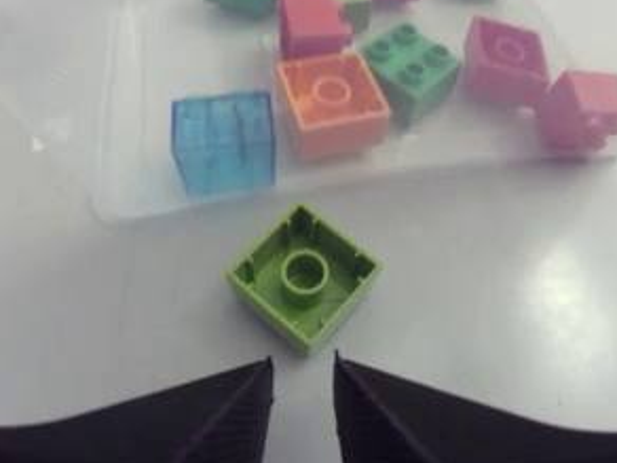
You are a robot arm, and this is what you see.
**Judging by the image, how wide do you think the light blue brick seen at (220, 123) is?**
3 centimeters.

